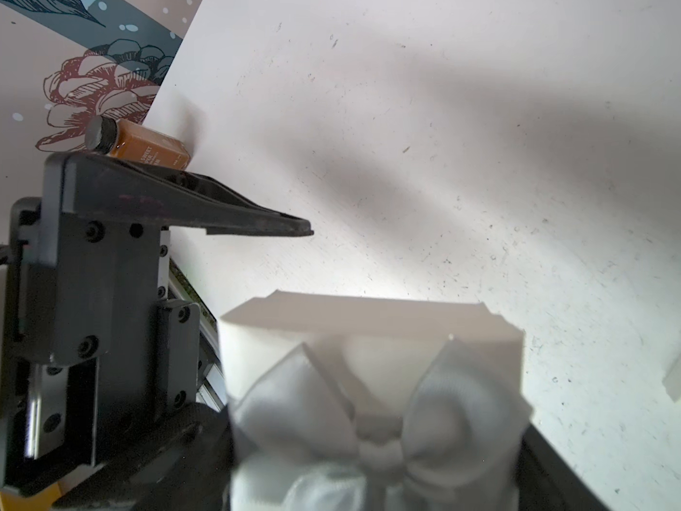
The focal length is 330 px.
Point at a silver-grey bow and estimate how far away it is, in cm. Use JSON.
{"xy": [444, 451], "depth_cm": 6.6}
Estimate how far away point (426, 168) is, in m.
0.31
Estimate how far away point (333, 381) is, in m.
0.07
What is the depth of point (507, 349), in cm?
7.1
